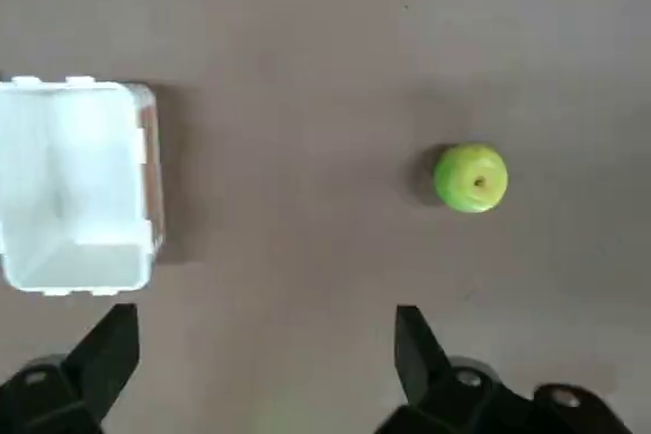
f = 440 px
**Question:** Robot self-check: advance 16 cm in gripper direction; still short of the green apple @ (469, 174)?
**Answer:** Yes.

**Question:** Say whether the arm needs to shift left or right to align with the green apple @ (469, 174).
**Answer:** Easy: right.

